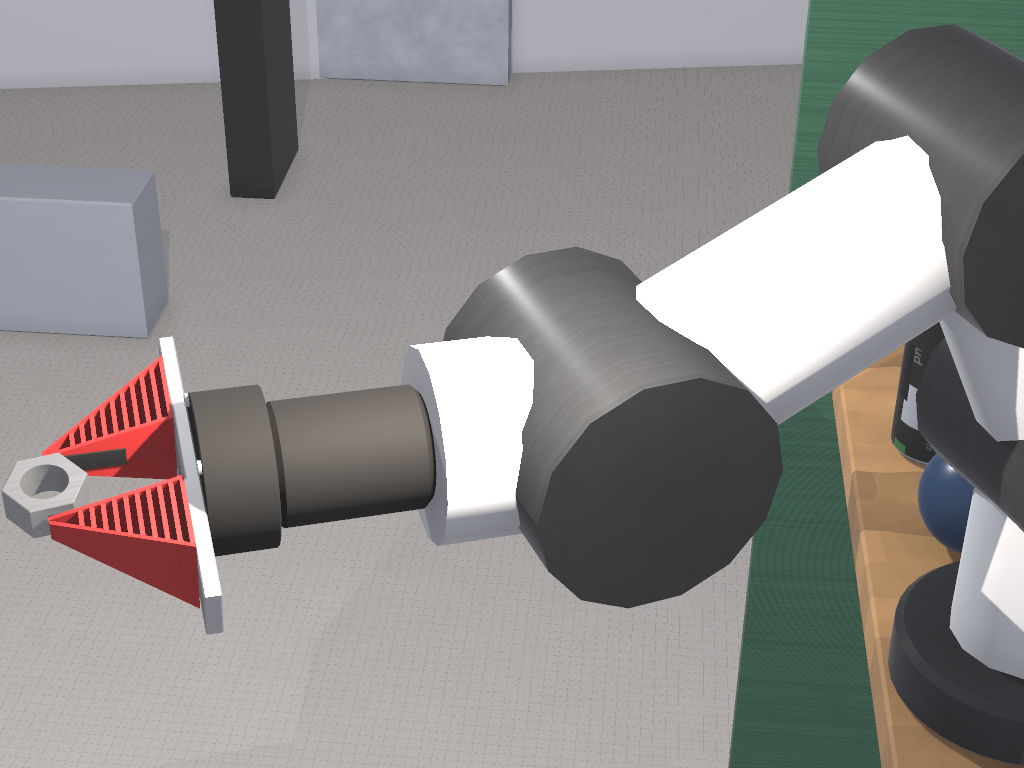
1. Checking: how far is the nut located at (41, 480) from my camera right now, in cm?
60.1
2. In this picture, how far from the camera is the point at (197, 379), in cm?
274.2
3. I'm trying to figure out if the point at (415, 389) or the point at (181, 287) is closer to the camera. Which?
point at (415, 389)
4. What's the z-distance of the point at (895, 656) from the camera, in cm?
85.5
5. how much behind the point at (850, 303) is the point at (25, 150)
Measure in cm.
286.6
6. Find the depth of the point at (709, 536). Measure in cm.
62.3
